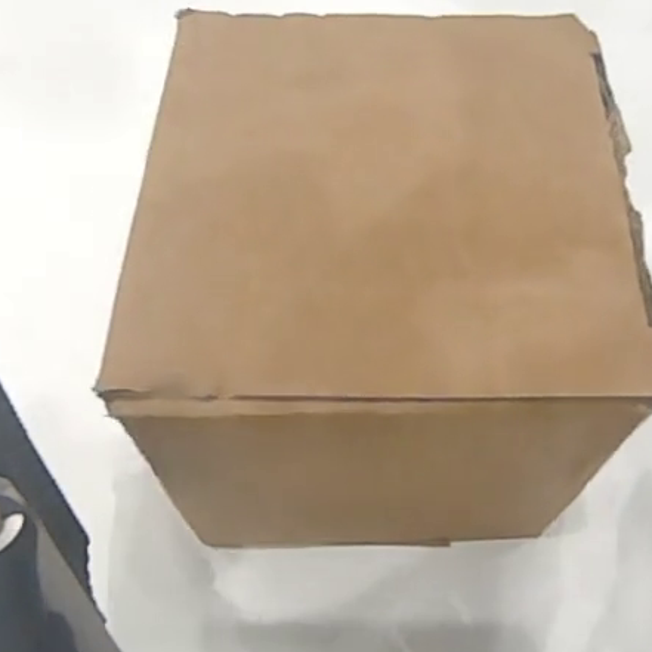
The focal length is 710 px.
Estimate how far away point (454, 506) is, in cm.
13.9
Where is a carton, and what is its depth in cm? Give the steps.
Pixel: (380, 234)
Edge pixels: (118, 278), (650, 284)
Apparent size = sqrt((650 - 118)**2 + (284 - 278)**2) = 532 px
True size ~ 7.8 cm
Distance from the camera = focal length * true size / apparent size = 710 * 7.8 / 532 = 10.4 cm
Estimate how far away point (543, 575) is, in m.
0.163
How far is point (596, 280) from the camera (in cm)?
10.4
